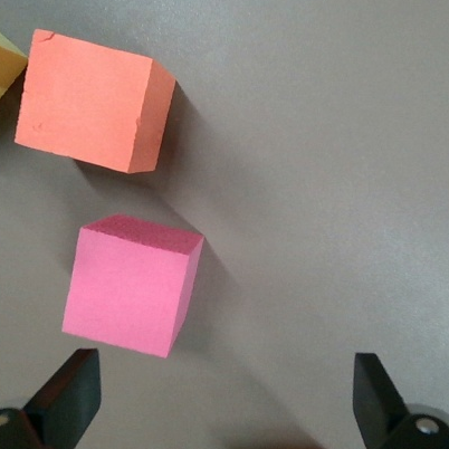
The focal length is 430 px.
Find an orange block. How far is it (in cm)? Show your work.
Location: (96, 101)
Endpoints: (24, 85), (165, 122)
Apparent size = √((165 - 24)² + (122 - 85)²) = 146 px
Physical size ≈ 7.7 cm
Depth = focal length × physical size / apparent size = 430 × 7.7 / 146 = 22.7 cm
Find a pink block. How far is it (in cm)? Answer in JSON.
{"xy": [135, 265], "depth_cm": 22.7}
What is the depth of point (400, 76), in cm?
27.0
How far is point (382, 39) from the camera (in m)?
0.267
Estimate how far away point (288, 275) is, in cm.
28.7
